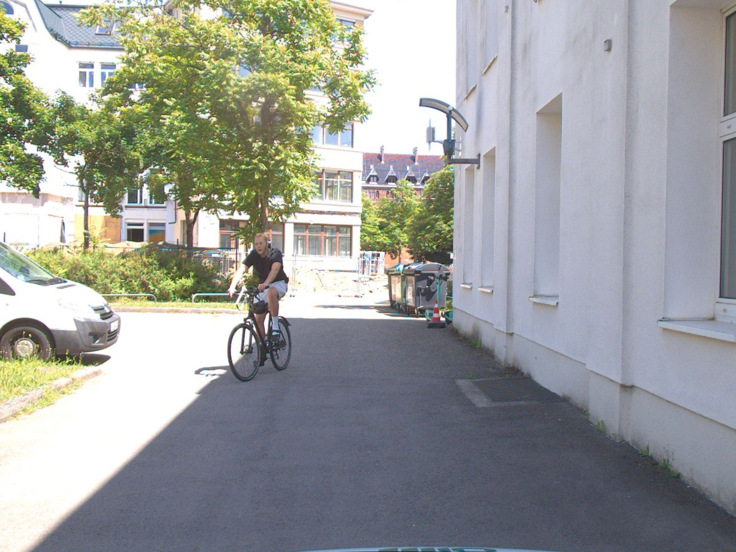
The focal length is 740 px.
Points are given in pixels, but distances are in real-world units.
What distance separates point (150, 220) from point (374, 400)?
5396 cm

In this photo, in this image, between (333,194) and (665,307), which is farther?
(333,194)

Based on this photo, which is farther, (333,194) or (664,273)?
(333,194)

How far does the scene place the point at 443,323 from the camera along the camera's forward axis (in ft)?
55.3

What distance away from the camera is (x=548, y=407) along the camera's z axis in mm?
7515

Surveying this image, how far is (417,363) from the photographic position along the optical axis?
11027 millimetres

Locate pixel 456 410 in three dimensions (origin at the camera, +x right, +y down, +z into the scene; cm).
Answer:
(92, 132, 765)

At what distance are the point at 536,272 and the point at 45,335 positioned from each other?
21.9ft

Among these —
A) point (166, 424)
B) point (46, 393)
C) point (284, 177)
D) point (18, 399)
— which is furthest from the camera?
point (284, 177)

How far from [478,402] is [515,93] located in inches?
180

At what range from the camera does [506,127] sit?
10.8m

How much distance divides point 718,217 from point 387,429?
11.0 feet

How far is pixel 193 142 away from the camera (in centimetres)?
2583

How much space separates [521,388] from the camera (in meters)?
8.80

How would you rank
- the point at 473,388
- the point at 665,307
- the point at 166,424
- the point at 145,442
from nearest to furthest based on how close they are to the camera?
the point at 665,307
the point at 145,442
the point at 166,424
the point at 473,388

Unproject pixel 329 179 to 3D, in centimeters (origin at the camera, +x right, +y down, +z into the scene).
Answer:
(-303, -726, 5892)

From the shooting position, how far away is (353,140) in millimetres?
59824

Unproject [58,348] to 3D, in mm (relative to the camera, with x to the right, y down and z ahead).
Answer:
(-4202, 936, 10288)

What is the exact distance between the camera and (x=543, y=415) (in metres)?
7.17

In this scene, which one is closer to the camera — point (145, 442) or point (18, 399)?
point (145, 442)

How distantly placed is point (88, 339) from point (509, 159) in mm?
6380

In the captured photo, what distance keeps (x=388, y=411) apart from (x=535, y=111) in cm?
431

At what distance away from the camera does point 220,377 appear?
9.81m
